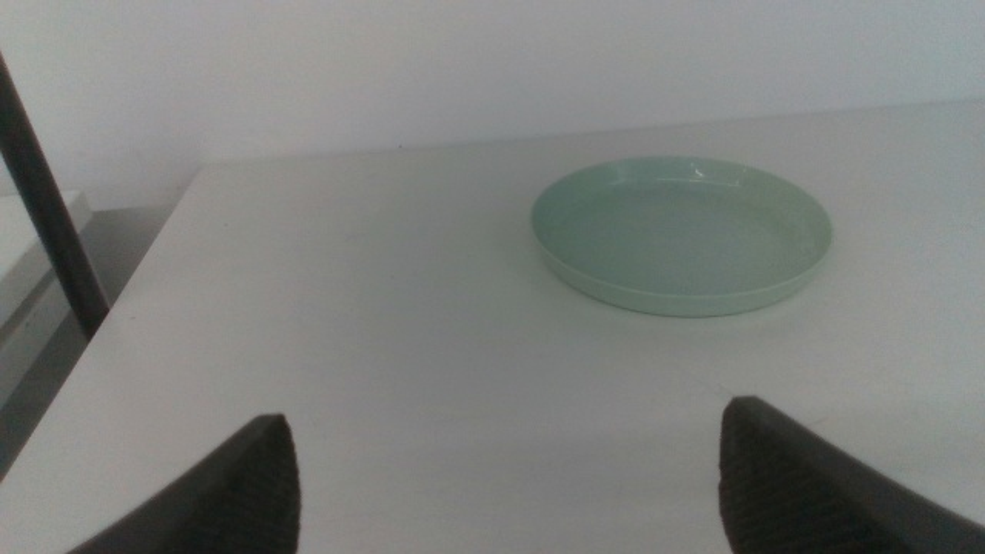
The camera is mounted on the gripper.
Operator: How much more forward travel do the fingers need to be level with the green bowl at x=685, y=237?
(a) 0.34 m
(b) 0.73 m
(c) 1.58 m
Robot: a
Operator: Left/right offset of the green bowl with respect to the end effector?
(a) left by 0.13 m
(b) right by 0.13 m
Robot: b
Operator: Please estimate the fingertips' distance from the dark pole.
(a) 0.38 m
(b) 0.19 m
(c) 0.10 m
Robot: a
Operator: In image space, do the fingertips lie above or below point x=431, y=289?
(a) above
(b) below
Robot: b
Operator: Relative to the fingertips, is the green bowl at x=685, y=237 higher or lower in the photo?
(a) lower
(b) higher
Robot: b
